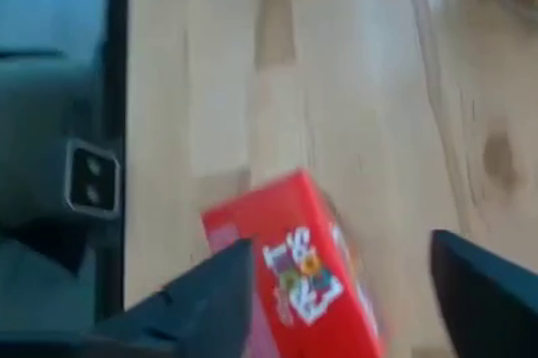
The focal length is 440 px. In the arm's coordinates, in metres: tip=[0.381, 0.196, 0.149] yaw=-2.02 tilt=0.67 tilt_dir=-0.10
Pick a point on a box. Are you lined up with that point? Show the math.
Box: at (312, 332)
Going straight down, the gripper lands at: (391, 276)
Offset right in the image: about -0.017 m
Offset up in the image: about -0.023 m
Image right, in the arm's axes = (cos(yaw), sin(yaw)) = (cos(-2.02), sin(-2.02)) = (-0.434, -0.901)
Image up, in the arm's axes = (-sin(yaw), cos(yaw)) = (0.901, -0.434)
Move = offset right * image right + offset up * image up = -0.017 * (-0.434, -0.901) + (-0.023) * (0.901, -0.434) = (-0.013, 0.025) m
Goal = tip + move = (0.381, 0.196) + (-0.013, 0.025) = (0.368, 0.221) m
Distance to move = sqrt((-0.013)^2 + 0.025^2) = 0.028 m
Lined up (within 0.02 m)? 0.028 >= 0.02, so no
